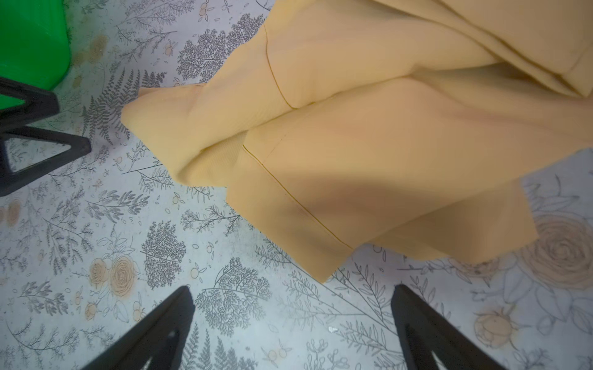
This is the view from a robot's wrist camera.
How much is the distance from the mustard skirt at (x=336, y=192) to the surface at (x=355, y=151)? 1.0 inches
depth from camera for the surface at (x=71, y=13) 14.0 inches
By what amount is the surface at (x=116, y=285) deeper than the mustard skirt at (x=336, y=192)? 3.8 inches
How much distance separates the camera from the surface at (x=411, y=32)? 4.4 inches
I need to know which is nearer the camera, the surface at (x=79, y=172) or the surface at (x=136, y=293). the surface at (x=136, y=293)
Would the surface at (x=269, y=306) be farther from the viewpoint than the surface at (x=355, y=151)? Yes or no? yes
